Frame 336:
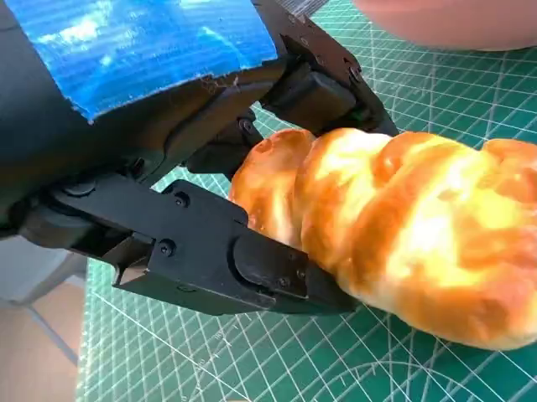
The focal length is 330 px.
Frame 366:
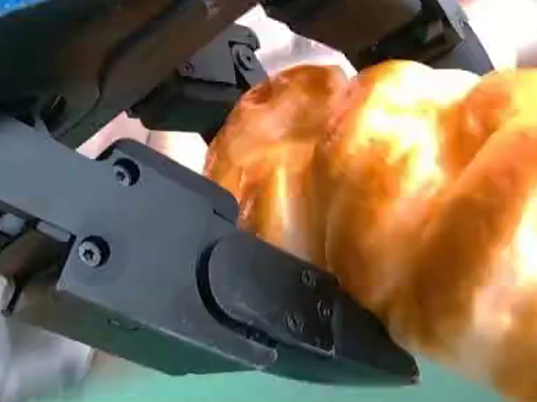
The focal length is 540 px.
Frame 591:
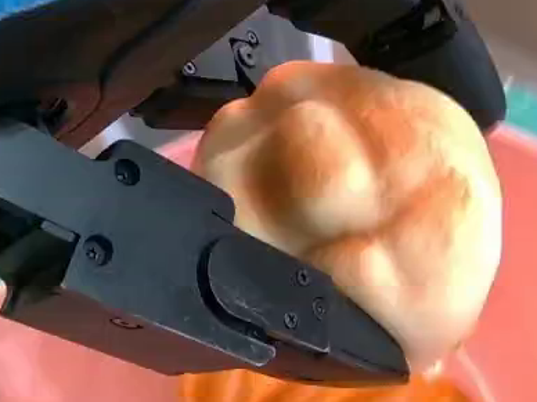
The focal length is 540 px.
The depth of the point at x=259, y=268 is 83 mm.
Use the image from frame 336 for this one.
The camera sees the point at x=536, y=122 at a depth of 127 mm.
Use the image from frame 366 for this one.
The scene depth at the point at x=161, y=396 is 373 mm.
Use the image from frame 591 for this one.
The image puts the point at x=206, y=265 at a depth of 77 mm.
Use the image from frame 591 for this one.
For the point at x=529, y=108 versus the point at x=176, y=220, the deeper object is the point at x=529, y=108.
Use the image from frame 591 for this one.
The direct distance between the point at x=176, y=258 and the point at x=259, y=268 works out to 14 mm.
